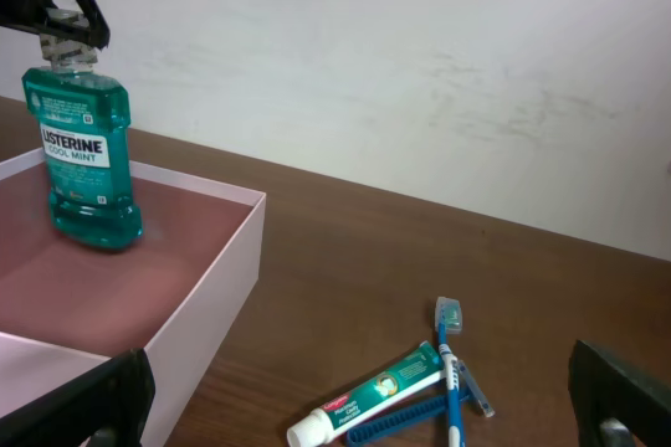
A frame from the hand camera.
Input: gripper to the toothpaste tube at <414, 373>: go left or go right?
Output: Right.
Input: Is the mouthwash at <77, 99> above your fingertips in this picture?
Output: Yes.
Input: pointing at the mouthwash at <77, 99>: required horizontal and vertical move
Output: 7.4 in to the left, 1.3 in up.
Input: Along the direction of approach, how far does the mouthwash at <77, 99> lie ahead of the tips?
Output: 8.4 in.
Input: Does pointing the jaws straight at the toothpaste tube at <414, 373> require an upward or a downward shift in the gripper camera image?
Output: Down.
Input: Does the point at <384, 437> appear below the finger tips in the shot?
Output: Yes.
